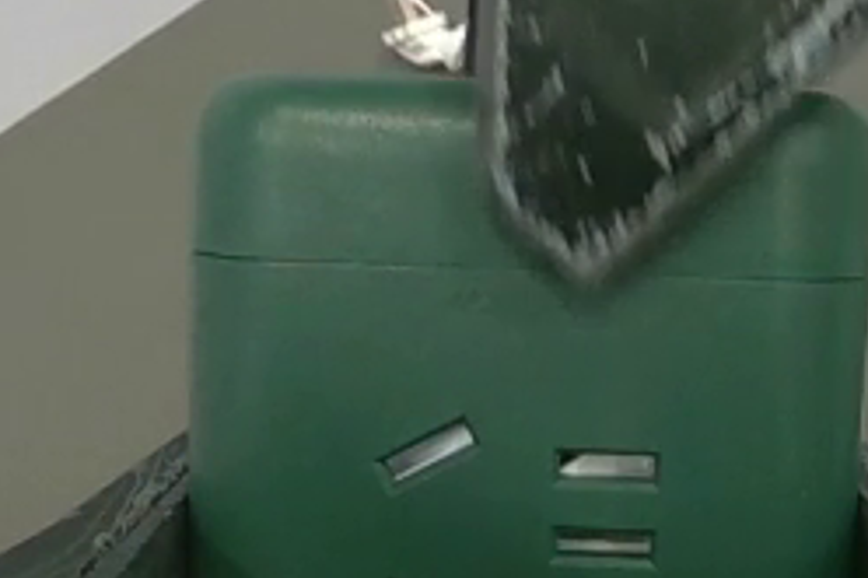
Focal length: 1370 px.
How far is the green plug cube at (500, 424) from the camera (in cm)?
11.0
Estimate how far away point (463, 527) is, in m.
0.11
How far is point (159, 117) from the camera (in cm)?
72.1
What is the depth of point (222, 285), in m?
0.11
